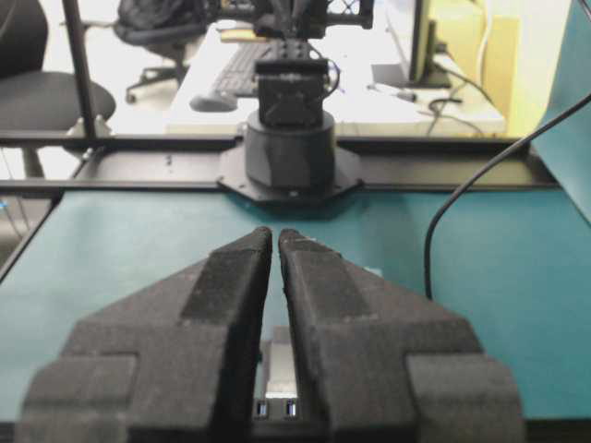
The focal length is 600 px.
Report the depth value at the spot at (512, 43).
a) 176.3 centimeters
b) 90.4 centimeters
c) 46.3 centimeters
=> a
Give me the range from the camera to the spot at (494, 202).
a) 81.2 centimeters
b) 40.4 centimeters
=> a
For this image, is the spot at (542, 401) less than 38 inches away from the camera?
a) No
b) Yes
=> b
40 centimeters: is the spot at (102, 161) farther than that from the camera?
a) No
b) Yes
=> b
